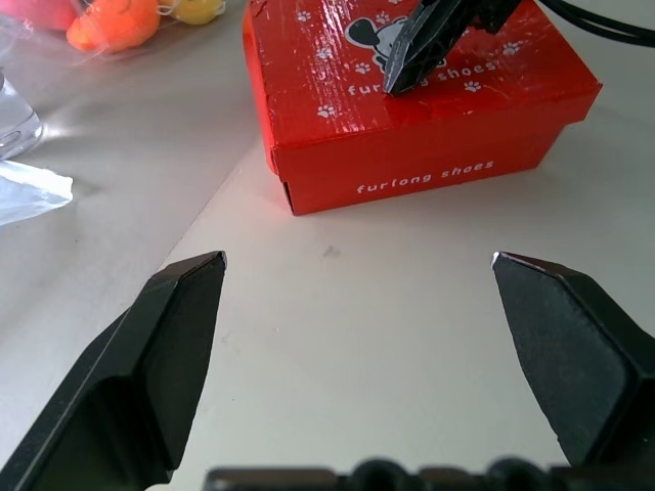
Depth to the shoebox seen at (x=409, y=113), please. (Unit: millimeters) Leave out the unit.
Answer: 220
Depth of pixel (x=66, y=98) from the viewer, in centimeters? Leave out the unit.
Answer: 32.6
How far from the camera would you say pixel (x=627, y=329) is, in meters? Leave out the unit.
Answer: 0.063
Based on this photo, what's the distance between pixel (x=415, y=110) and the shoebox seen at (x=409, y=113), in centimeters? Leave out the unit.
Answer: 0.3
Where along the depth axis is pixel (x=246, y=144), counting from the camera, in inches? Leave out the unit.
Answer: 11.7
